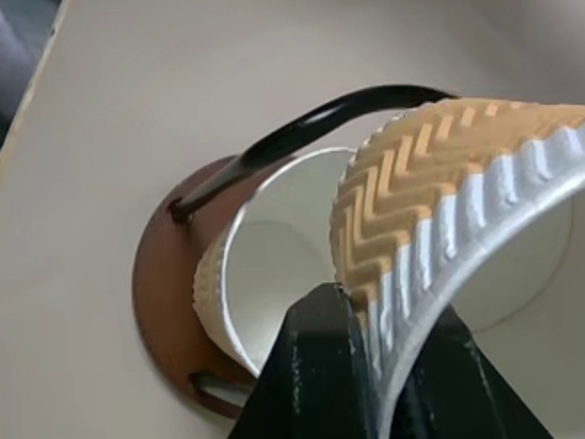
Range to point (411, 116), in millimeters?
roughly 112mm
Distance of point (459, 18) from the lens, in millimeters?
roughly 343mm
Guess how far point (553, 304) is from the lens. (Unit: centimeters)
roughly 14.1cm
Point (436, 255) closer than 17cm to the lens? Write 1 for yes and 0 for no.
1
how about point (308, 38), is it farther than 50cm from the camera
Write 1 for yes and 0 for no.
0
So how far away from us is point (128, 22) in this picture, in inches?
roughly 11.3in
